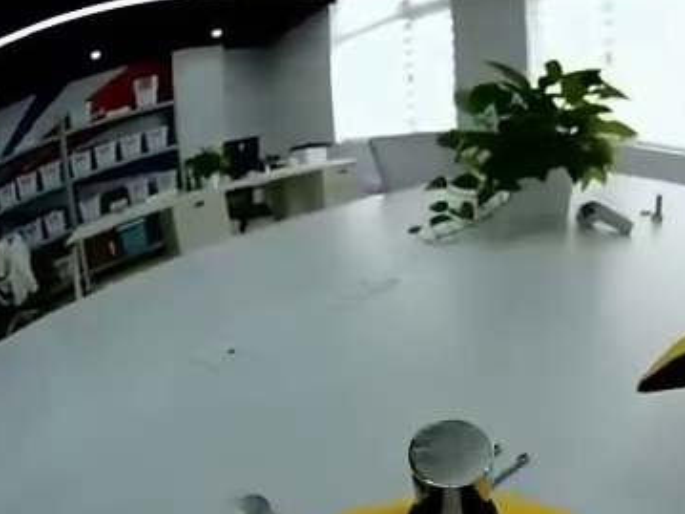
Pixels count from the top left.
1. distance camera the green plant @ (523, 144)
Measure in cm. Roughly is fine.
It's 73 centimetres away.
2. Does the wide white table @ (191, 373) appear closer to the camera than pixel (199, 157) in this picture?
yes
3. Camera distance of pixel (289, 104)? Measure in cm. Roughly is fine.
513 centimetres.
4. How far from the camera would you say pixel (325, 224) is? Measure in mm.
Pixel (325, 224) sits about 995 millimetres away.
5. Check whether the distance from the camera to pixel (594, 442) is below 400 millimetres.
yes
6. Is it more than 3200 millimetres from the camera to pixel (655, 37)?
no
